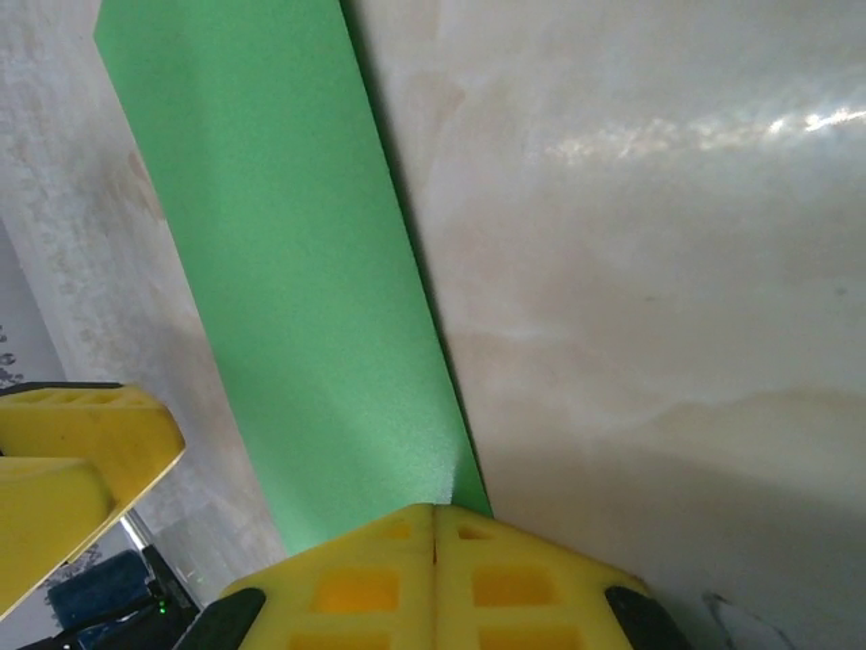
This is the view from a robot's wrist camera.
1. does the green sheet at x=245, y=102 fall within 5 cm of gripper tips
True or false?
False.
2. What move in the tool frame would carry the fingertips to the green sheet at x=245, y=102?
Left 3.4 cm, up 6.8 cm and forward 3.5 cm.
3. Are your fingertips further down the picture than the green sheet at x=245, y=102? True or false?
True.
